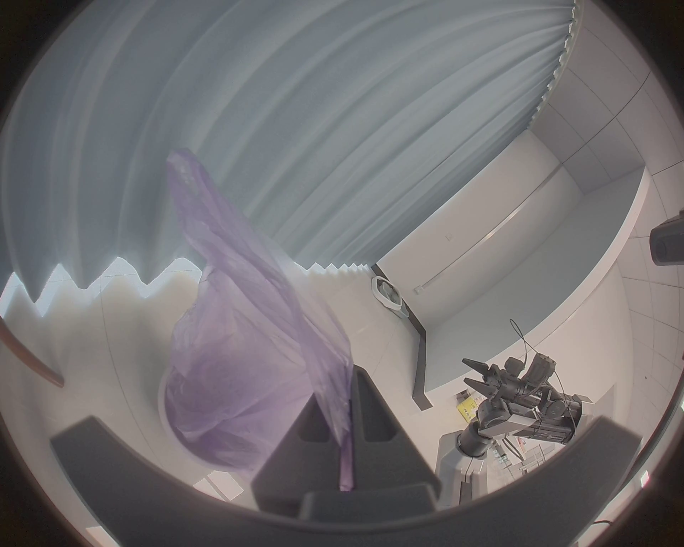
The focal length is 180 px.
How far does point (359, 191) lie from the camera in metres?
0.72

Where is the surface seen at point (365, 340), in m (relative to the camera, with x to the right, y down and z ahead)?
(0.157, 0.421, 1.143)

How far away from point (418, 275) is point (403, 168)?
1464 millimetres

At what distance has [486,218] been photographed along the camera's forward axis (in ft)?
5.41

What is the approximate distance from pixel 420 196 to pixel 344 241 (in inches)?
24.69

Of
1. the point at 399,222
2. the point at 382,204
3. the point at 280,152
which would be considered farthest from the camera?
the point at 399,222

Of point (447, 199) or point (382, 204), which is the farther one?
point (447, 199)

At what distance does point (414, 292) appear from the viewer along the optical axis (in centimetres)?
207.2

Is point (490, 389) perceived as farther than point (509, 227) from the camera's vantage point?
No

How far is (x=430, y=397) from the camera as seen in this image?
1.02 meters

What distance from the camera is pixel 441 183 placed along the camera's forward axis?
1241mm

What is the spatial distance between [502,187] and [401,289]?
167.8cm

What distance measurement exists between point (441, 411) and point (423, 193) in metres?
1.76

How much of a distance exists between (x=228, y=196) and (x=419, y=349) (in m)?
1.95

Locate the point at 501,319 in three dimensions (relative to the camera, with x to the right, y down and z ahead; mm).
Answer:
(1217, 342, 1108)

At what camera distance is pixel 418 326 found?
6.743ft

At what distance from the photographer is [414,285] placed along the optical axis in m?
2.06

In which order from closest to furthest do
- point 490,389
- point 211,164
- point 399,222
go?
point 490,389 < point 211,164 < point 399,222

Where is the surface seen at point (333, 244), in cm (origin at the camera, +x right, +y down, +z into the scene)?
(-4.7, -18.5, 114.2)

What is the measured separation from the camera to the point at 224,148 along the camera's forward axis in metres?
0.33

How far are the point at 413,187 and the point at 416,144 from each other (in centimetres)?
38.1

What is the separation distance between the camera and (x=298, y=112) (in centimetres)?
34.5
